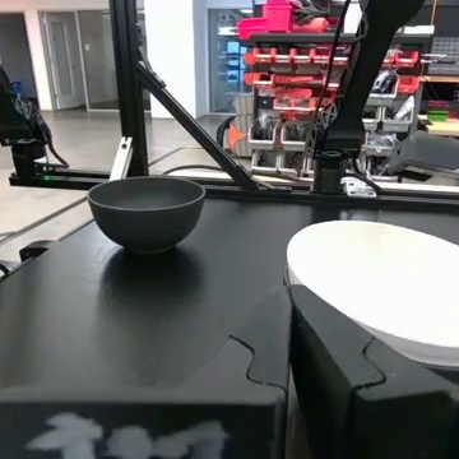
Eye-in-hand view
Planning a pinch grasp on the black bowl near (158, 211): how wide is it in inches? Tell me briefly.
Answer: It's about 4.9 in across.
